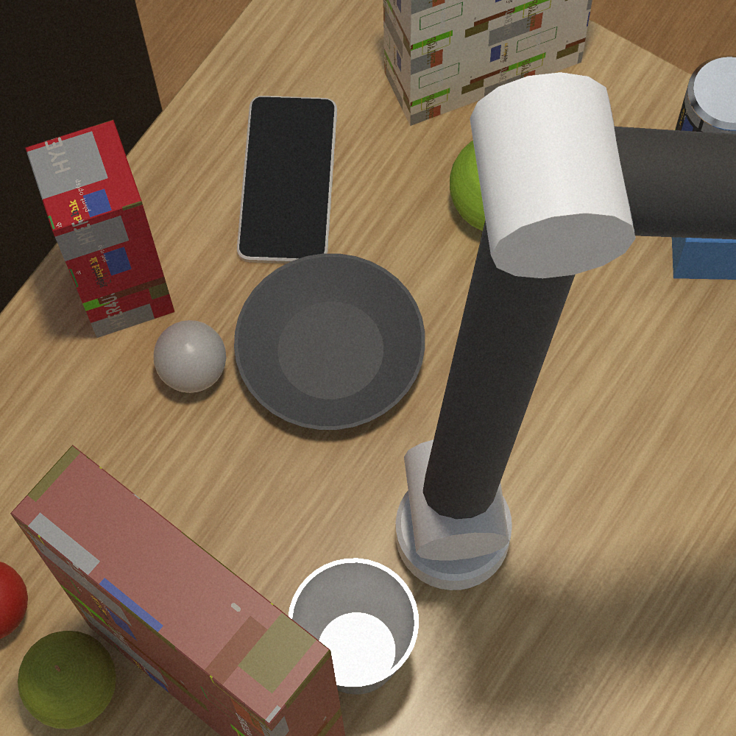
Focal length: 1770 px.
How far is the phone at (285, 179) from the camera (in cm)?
147.2
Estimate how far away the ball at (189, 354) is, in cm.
137.7
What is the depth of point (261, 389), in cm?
138.2
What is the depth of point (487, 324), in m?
0.93
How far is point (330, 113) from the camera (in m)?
1.49
